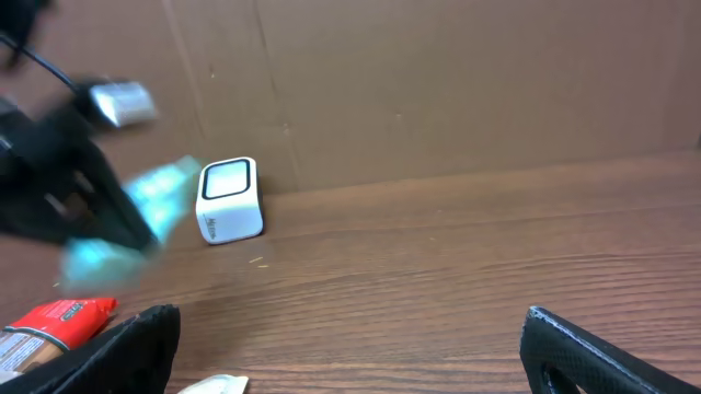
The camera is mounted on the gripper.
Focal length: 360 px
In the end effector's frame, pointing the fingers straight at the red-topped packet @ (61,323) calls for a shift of 11.5in left and 7.7in down.
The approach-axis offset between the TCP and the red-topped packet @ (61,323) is 7.8in.
